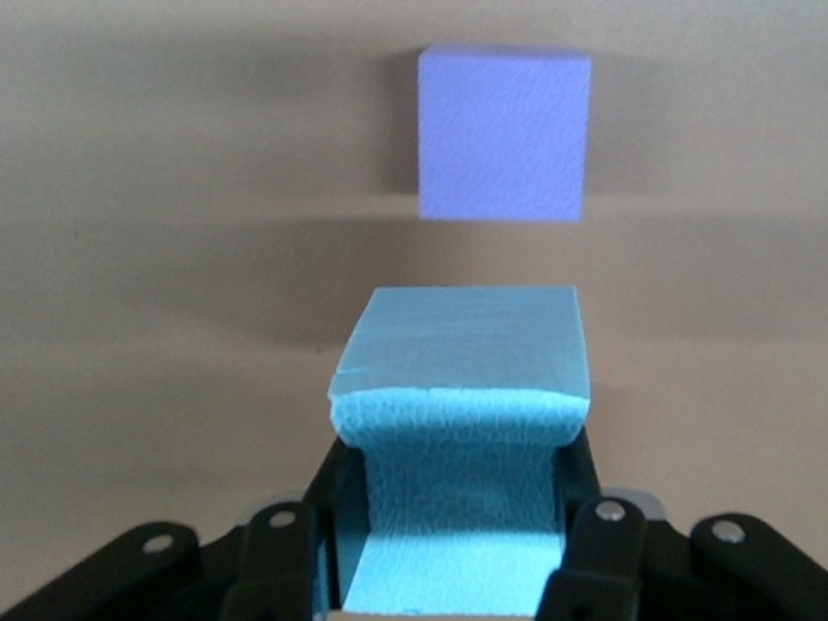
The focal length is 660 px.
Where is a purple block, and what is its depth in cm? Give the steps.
Pixel: (504, 111)
Edges: (420, 131), (585, 137)
Apparent span = √((585 - 420)² + (137 - 131)²) = 165 px
Physical span ≈ 5.7 cm
Depth = focal length × physical span / apparent span = 660 × 5.7 / 165 = 22.8 cm
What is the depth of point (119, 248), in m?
0.31
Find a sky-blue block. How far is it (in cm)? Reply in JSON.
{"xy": [458, 391], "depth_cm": 13.9}
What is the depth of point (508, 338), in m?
0.16
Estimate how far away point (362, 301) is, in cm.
31.7
